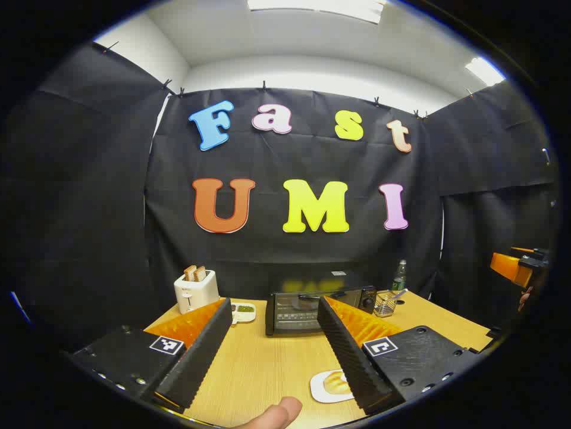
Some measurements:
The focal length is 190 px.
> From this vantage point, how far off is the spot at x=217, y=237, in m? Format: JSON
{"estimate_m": 0.808}
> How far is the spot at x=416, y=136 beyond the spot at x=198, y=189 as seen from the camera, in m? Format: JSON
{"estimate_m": 0.139}
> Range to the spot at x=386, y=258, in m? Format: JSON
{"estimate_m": 0.875}
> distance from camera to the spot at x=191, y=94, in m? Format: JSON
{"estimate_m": 0.812}
